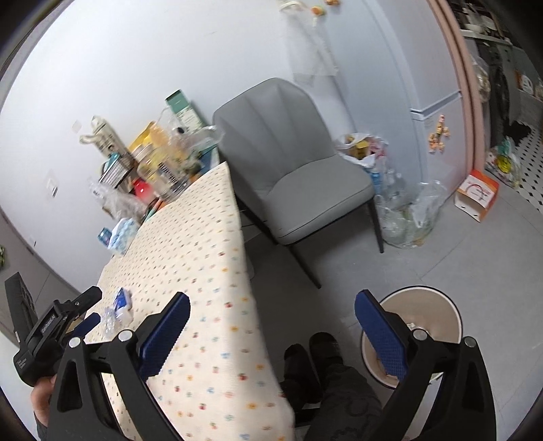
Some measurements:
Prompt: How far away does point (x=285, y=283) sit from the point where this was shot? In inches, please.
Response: 44.6 in, roughly.

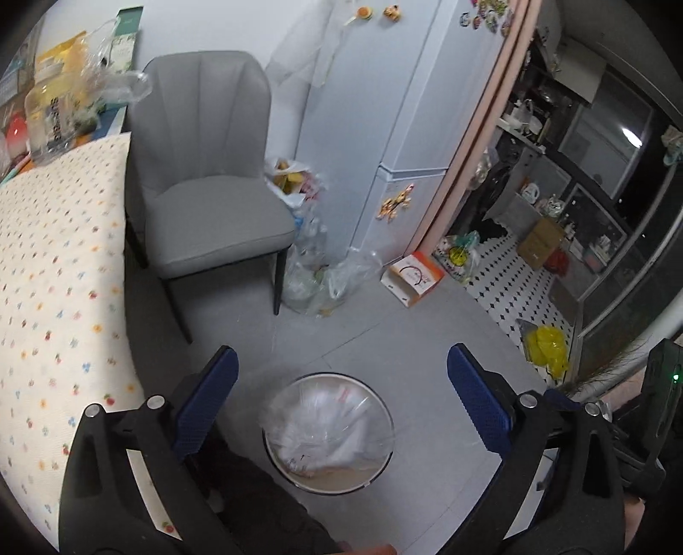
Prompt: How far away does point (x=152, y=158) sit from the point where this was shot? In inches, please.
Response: 23.8 in, roughly.

